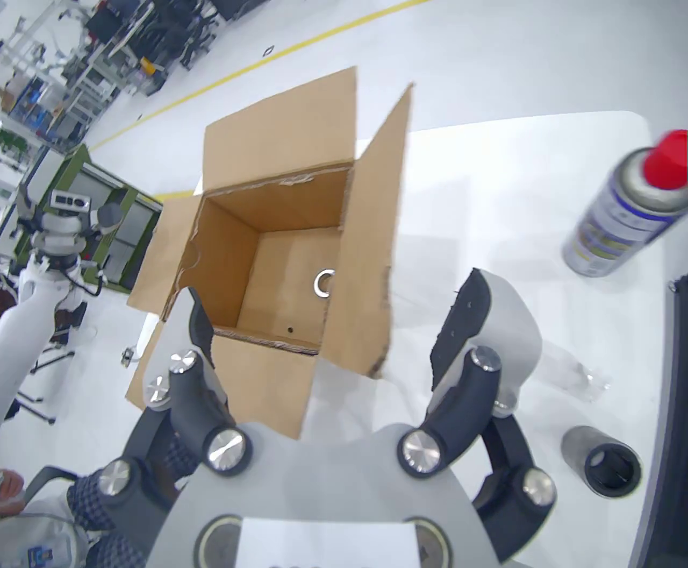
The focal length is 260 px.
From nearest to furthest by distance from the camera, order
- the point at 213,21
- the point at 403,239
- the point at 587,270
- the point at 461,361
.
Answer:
1. the point at 461,361
2. the point at 587,270
3. the point at 403,239
4. the point at 213,21

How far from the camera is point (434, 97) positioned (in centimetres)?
133.4

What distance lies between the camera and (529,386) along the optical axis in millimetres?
292

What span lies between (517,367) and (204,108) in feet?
11.129

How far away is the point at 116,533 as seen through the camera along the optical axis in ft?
1.928

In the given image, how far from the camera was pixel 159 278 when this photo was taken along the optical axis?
17.56 inches

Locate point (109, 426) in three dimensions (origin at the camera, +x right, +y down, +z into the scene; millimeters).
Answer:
(-1431, 978, 1555)

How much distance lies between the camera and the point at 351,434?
37.5cm

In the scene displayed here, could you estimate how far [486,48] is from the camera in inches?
50.12

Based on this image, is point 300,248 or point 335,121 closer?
point 335,121

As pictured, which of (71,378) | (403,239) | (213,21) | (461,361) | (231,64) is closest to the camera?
(461,361)

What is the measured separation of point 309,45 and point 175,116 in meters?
1.833

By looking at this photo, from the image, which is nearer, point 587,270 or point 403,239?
point 587,270

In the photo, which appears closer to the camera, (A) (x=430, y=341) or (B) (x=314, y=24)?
(A) (x=430, y=341)

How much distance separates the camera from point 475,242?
1.210ft

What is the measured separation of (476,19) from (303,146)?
1933 mm

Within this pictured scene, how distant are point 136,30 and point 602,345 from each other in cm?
538.8

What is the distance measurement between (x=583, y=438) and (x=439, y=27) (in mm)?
2188

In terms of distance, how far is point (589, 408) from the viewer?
0.843ft

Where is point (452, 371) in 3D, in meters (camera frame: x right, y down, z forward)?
(0.037, 0.030, 0.077)

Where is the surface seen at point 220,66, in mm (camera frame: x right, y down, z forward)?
(-1311, -2434, 2862)

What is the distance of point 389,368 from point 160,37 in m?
5.226

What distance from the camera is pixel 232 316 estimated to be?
527mm
